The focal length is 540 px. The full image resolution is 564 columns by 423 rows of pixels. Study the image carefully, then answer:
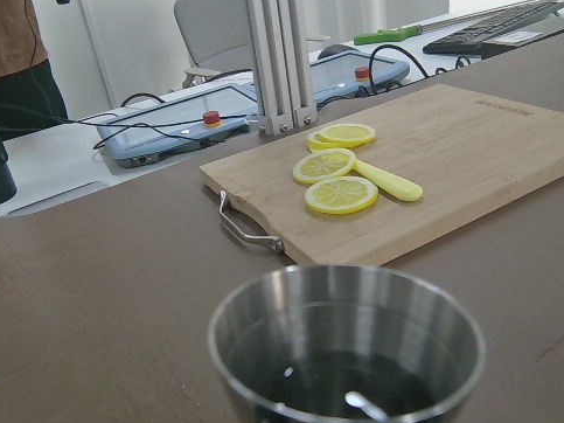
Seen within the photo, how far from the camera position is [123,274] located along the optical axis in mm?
432

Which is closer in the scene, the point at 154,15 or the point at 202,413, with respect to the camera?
the point at 202,413

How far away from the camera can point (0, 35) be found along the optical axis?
1.307 metres

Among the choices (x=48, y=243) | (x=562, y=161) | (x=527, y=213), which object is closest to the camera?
(x=527, y=213)

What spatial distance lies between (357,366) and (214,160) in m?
0.418

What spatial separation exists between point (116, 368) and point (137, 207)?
22.1cm

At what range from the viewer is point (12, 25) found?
4.355 feet

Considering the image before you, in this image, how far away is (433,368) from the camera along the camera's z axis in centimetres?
21.0

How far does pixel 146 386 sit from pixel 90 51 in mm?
2299

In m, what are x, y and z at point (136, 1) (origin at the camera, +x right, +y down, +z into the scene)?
(-0.643, -0.924, 2.358)

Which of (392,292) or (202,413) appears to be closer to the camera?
(392,292)

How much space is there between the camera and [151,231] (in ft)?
1.595

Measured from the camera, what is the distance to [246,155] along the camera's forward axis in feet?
1.829

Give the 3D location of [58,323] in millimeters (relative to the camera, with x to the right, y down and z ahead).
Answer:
(-158, 79, 389)

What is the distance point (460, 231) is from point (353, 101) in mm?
321

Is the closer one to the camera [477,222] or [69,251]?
[477,222]

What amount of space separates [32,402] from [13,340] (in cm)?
6.9

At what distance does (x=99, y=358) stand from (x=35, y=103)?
121.7 cm

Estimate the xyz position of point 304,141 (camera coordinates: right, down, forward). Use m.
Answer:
(0.023, -0.073, 0.570)

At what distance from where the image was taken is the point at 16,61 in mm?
1334

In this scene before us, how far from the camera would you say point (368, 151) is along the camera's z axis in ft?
1.719

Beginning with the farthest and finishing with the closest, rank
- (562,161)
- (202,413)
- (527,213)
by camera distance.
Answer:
(562,161)
(527,213)
(202,413)

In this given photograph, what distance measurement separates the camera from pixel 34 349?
1.204 ft
